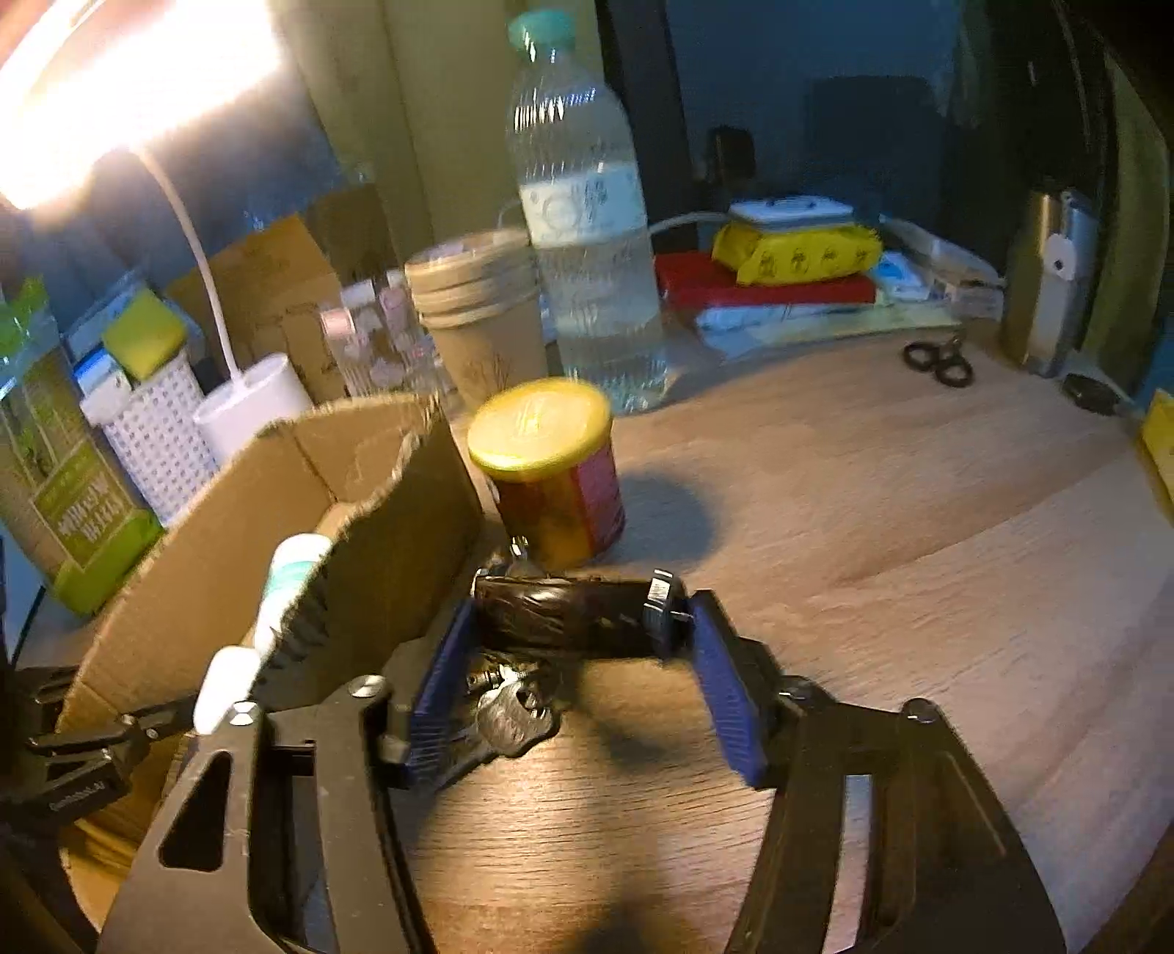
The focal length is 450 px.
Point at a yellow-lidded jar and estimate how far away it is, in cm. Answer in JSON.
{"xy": [551, 470], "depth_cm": 15.3}
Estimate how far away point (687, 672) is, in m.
0.147
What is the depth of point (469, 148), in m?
0.302
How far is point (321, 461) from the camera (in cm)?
22.6
